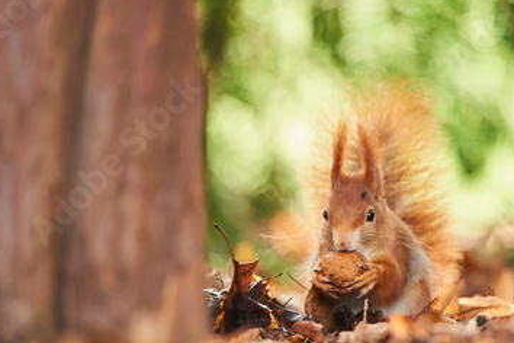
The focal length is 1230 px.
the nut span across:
0.03m
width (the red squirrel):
0.10m
